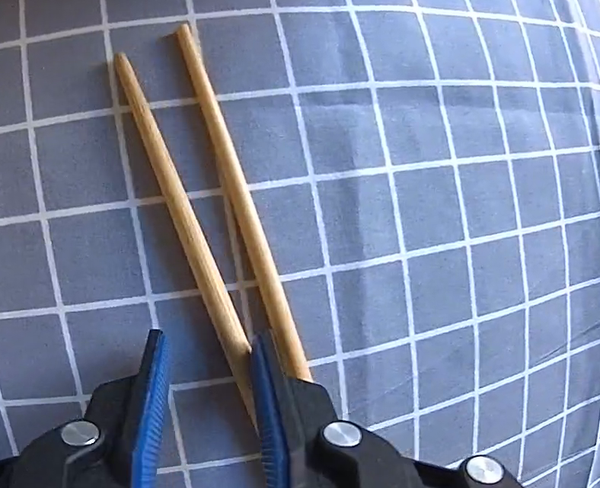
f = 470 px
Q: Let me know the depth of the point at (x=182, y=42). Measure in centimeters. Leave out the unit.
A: 12.6
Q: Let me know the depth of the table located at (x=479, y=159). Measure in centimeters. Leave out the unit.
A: 15.6
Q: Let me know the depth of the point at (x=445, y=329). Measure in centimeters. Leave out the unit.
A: 15.3
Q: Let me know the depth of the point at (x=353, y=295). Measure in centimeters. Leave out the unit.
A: 14.3
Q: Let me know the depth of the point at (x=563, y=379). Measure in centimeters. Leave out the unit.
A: 17.2
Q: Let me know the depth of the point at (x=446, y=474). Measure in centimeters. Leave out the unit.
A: 7.4
